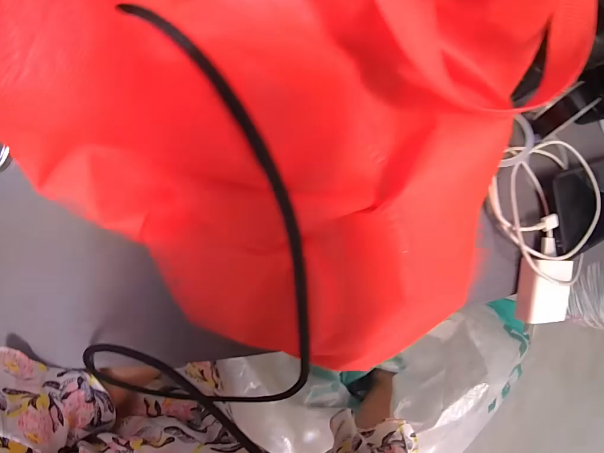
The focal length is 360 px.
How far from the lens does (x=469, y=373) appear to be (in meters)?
0.419

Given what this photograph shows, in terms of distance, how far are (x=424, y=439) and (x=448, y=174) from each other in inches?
16.96

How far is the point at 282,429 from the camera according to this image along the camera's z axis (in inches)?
19.79

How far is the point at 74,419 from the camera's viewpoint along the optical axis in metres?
0.218

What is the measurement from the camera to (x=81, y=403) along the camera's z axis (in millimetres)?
231

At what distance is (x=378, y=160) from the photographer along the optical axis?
0.189 meters

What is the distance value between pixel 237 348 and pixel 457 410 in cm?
31.9

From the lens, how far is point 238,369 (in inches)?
19.83

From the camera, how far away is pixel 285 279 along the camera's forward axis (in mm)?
153

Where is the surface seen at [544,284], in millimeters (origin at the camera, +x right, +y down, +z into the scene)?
(199, 51, 249)

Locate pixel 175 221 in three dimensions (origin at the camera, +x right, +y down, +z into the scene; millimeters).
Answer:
(-48, -1, 132)

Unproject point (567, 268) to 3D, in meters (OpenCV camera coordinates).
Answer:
(0.229, 0.040, 0.252)

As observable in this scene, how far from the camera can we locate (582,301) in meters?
0.796

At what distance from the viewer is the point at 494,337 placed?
499mm
